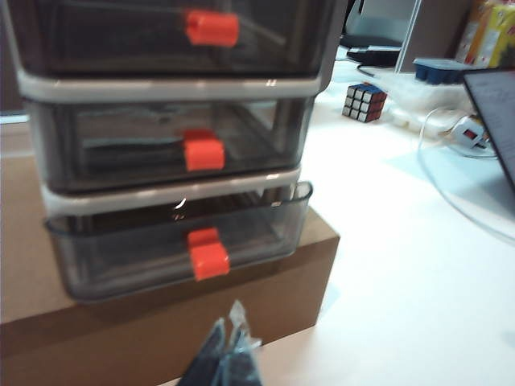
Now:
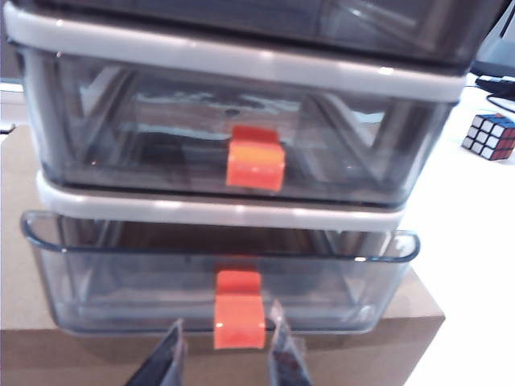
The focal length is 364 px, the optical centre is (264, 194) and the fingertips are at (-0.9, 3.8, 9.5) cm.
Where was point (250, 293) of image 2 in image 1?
[212, 242]
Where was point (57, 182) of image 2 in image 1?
[62, 194]
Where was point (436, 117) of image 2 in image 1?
[307, 106]
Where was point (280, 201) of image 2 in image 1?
[220, 177]
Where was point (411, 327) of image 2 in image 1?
[320, 248]
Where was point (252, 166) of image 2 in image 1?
[204, 155]
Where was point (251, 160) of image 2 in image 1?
[202, 151]
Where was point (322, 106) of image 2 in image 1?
[236, 110]
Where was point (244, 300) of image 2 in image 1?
[210, 246]
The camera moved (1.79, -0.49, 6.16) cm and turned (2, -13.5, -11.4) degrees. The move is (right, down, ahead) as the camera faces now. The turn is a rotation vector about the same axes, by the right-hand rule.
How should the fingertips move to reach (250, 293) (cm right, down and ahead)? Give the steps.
Same point in image 1: (212, 242)
Lens distortion: small
With the camera's turn undone = (212, 242) rotated by (-2, 13.5, 11.4) degrees = (288, 252)
Shift in y = 252 - 293 = -41 px
Pixels from centre = 252 - 194 = 58 px
Depth = (focal length * move down - pixels from centre * move ahead) / shift = (364 * (-0.49) - 58 * 6.16) / (-41) = (-178.36 - 357.28) / (-41) = -535.64 / (-41) = 13.1 cm
Right of the camera = (x - centre x) * depth / focal length = (250 - 264) * 13.1 / 364 = -0.5 cm
Down from the camera = (y - centre y) * depth / focal length = (293 - 194) * 13.1 / 364 = 3.6 cm
Offset = (right, down, depth) - fingertips = (-0.5, 3.6, 13.1) - (-0.9, 3.8, 9.5) = (0.4, -0.2, 3.6) cm
Between the fingers? no
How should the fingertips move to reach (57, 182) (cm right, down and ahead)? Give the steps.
Same point in image 1: (62, 194)
Lens distortion: small
With the camera's turn undone = (62, 194) rotated by (-2, 13.5, 11.4) degrees = (165, 178)
Shift in x = 165 - 57 = 108 px
Pixels from centre = 165 - 264 = -99 px
Depth = (focal length * move right - pixels from centre * move ahead) / shift = (364 * 1.79 - (-99) * 6.16) / 108 = (651.56 - (-609.84)) / 108 = 1261.4 / 108 = 11.7 cm
Right of the camera = (x - centre x) * depth / focal length = (57 - 264) * 11.7 / 364 = -6.7 cm
Down from the camera = (y - centre y) * depth / focal length = (182 - 194) * 11.7 / 364 = -0.4 cm
Offset = (right, down, depth) - fingertips = (-6.7, -0.4, 11.7) - (-0.9, 3.8, 9.5) = (-5.8, -4.2, 2.2) cm
Between the fingers? no
